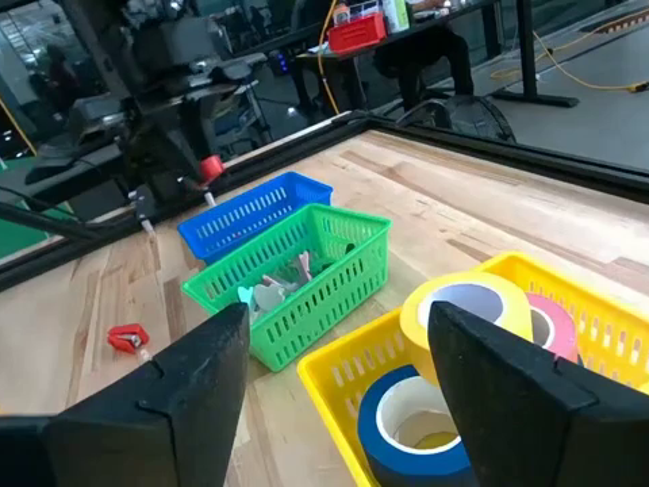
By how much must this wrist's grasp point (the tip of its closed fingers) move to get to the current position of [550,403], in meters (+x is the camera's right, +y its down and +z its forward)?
(0.027, 0.004, -0.046)

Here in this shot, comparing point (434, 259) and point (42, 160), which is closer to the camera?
point (434, 259)

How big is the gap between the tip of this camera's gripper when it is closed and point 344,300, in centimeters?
23.4

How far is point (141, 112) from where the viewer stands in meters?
0.381

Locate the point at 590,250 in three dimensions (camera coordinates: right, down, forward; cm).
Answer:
(20.2, 0.6, 34.3)

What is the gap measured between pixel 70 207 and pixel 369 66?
9.244 feet

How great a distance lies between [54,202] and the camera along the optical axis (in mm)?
996

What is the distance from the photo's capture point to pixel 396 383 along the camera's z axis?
0.219m

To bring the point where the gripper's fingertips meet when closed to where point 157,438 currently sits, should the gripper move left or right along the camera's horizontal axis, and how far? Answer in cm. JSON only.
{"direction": "left", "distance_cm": 2.7}

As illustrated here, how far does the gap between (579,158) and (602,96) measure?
2.994 m

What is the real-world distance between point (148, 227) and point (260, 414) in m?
0.463

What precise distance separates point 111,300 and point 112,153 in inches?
27.11

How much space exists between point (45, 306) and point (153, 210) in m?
0.215

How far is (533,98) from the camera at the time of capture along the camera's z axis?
3.159 meters

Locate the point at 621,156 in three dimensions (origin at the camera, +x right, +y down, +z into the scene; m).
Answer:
(1.435, -0.423, 2.178)

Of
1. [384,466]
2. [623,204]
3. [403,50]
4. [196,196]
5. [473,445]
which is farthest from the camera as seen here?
[403,50]

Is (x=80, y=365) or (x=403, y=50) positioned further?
(x=403, y=50)

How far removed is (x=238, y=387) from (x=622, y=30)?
16.313ft

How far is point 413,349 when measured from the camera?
0.214 m

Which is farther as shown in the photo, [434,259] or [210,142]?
[210,142]

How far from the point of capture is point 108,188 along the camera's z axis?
1077mm

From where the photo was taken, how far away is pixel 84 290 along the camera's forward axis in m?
0.558

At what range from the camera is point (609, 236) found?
0.351 m

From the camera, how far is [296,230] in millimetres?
426

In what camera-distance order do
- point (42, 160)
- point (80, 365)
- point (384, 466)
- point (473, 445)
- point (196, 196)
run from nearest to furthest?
point (473, 445) < point (384, 466) < point (80, 365) < point (196, 196) < point (42, 160)

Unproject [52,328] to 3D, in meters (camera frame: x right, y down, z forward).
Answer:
(-0.320, 0.099, 0.495)

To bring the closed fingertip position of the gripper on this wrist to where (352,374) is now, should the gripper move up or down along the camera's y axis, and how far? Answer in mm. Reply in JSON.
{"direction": "down", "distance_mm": 58}
